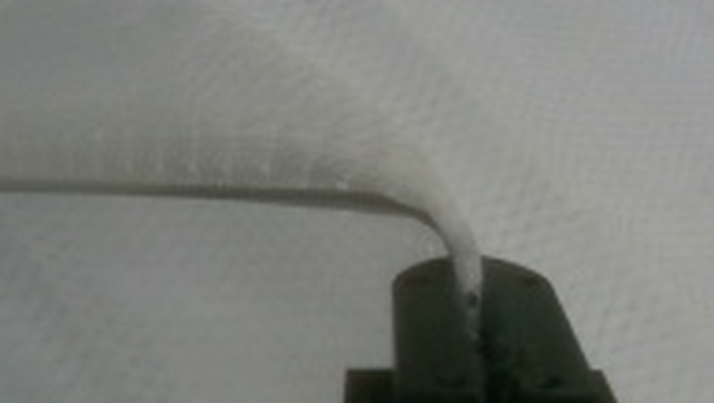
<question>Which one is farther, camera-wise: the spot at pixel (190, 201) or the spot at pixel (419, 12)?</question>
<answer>spot at pixel (419, 12)</answer>
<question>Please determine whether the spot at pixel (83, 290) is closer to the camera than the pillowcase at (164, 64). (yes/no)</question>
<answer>Yes</answer>
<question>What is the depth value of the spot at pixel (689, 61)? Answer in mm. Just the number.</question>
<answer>324</answer>
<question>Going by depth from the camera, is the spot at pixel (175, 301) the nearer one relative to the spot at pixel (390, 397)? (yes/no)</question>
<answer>No</answer>
